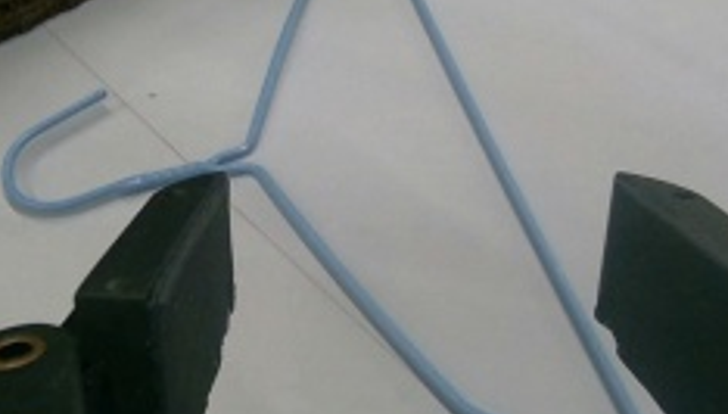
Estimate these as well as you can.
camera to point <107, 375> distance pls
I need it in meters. 0.069 meters
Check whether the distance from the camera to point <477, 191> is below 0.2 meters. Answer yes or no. no
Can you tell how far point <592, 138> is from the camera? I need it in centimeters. 28.2 centimeters
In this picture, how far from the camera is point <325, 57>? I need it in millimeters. 318 millimeters
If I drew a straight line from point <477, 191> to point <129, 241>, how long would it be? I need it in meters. 0.200 meters
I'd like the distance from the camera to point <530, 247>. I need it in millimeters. 249 millimeters
